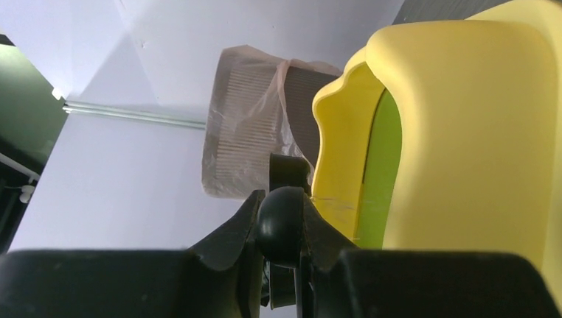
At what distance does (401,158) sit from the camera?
0.15 meters

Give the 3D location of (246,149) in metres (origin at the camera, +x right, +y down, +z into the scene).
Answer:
(-0.049, -0.014, 0.458)

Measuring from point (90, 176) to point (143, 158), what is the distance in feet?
0.58

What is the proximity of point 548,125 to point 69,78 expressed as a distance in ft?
3.96

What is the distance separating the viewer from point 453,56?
0.15 metres

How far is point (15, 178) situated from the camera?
2.53 meters

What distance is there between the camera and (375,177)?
393mm

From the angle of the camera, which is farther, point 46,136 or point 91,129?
point 46,136

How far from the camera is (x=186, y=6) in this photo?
683 millimetres

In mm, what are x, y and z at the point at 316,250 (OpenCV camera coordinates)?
(9, 22, 77)

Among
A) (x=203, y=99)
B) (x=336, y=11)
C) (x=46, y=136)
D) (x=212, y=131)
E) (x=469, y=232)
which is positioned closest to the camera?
(x=469, y=232)

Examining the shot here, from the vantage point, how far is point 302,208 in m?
0.11

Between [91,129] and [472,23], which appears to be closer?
[472,23]

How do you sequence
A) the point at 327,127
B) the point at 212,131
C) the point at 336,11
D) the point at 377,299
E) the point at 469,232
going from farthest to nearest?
the point at 336,11
the point at 212,131
the point at 327,127
the point at 469,232
the point at 377,299

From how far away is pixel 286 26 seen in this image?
69.6 centimetres

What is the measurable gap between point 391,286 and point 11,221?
3.32 m

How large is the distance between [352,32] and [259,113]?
365mm

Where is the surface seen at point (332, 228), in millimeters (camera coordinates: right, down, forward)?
(16, 21, 95)

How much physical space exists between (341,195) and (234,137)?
0.17m

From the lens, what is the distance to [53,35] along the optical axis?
829mm

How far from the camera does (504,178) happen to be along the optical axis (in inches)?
5.40

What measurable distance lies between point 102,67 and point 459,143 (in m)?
1.03

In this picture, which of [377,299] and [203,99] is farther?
[203,99]
